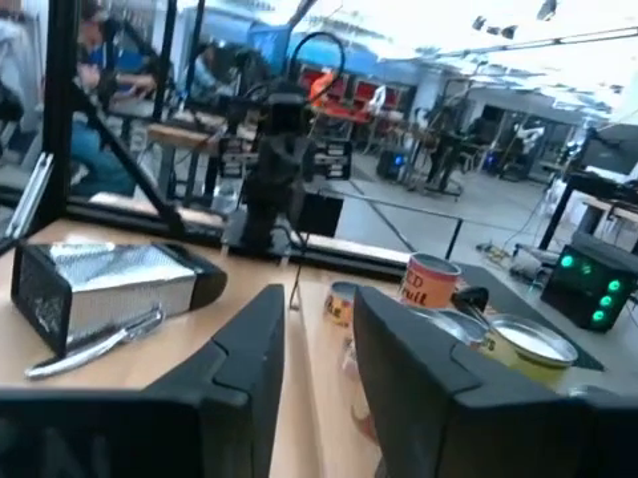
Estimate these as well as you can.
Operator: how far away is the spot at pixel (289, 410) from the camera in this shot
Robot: 427 millimeters
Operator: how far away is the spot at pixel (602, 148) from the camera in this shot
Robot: 3703 millimeters
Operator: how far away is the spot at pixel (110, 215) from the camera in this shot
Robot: 731 millimeters
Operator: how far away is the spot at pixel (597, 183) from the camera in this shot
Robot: 3431 millimeters
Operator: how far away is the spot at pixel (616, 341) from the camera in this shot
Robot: 2929 millimeters
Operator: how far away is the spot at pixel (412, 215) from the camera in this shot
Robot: 4360 millimeters
